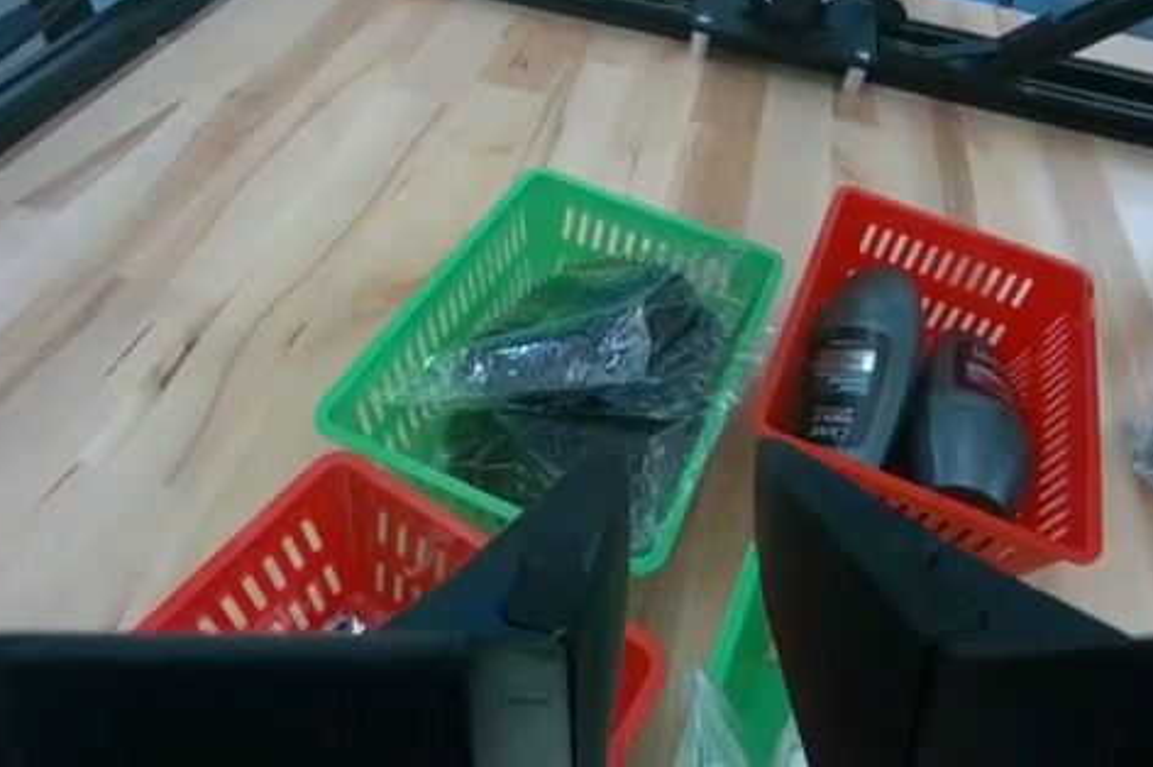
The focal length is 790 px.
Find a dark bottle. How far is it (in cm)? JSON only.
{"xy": [865, 338], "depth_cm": 30.9}
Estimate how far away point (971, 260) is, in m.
0.349
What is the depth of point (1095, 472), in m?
0.261
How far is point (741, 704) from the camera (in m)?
0.247
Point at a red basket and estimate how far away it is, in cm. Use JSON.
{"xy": [1002, 291], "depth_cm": 35.1}
